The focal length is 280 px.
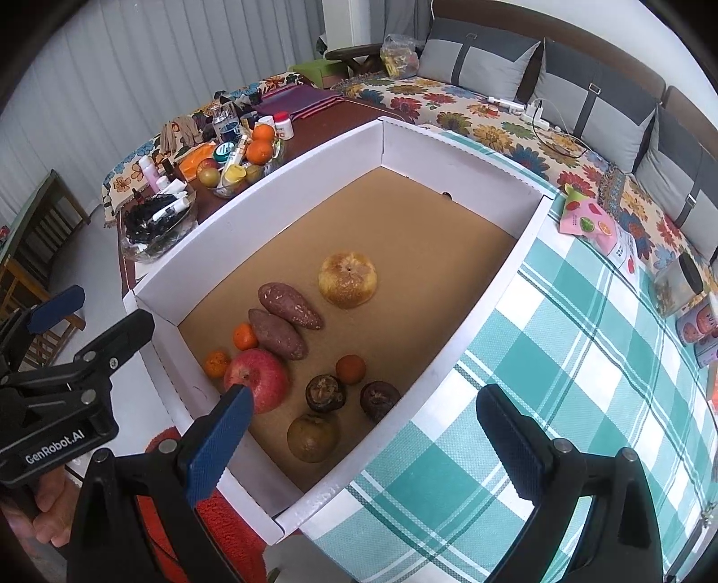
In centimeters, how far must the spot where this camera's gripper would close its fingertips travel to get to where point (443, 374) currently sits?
8.9

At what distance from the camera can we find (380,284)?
1.130 feet

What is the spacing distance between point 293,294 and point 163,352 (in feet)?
0.53

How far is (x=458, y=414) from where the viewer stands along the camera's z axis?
27.0 cm

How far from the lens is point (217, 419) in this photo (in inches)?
3.20

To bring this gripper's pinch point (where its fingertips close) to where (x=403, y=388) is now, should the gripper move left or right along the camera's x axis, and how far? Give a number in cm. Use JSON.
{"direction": "right", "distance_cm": 4.1}

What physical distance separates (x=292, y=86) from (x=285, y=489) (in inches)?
54.81

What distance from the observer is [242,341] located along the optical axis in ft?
0.97

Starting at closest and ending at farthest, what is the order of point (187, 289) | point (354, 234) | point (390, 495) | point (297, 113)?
point (390, 495)
point (187, 289)
point (354, 234)
point (297, 113)

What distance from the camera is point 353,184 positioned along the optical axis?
1.446ft

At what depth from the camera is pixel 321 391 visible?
26.1 centimetres

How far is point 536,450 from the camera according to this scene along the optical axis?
2.54 inches

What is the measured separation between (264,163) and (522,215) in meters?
0.55

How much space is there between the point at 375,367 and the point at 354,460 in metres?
0.14

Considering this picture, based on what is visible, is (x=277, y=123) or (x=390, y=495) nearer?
(x=390, y=495)

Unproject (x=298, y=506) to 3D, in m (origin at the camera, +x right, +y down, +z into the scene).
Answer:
(-0.045, 0.138, 0.153)

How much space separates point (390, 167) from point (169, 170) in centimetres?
65.1

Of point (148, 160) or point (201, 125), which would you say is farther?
point (201, 125)

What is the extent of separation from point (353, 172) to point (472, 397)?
1.272 ft

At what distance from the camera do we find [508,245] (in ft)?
1.21

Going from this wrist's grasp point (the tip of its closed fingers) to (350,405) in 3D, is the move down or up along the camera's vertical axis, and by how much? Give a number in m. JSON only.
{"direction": "down", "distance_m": 0.065}

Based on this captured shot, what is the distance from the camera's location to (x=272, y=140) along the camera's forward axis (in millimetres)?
562

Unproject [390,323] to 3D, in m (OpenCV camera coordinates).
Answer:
(0.031, 0.017, 0.319)

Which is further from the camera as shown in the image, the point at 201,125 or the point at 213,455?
the point at 201,125

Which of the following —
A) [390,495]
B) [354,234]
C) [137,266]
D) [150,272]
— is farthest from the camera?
[137,266]

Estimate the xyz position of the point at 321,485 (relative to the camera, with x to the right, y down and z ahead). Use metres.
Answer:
(-0.029, 0.121, 0.161)

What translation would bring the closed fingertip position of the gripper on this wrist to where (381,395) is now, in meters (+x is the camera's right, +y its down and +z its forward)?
(0.016, 0.048, 0.130)
